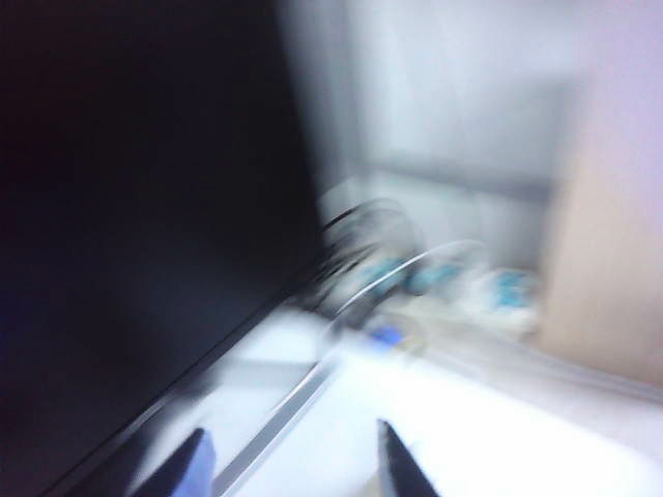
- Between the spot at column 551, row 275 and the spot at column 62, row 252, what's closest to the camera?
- the spot at column 62, row 252
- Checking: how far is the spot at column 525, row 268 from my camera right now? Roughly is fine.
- ~0.67 m
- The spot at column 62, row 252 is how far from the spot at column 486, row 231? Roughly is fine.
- ~0.55 m
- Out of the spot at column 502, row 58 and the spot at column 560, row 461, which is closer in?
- the spot at column 560, row 461
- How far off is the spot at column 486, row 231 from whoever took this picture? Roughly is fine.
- ~0.68 m
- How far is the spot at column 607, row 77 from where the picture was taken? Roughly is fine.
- ~0.39 m
